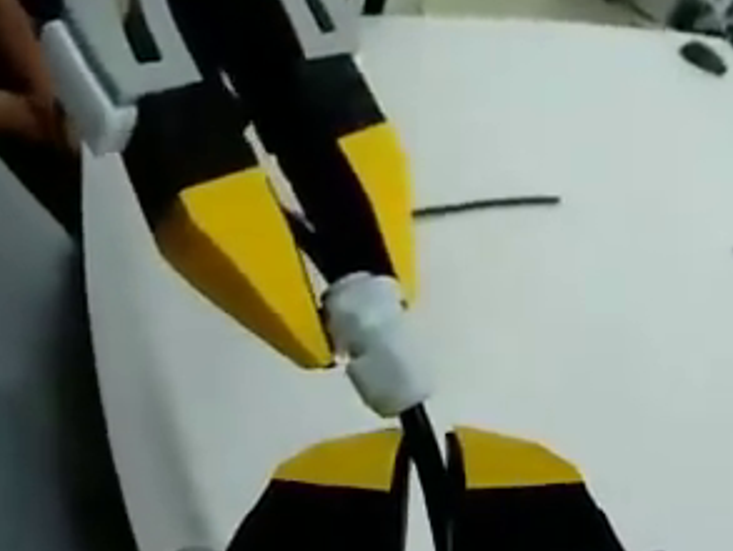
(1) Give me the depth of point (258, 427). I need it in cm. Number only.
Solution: 28.6
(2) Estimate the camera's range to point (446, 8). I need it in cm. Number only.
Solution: 245.3
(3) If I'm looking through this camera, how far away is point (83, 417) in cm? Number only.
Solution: 27.4
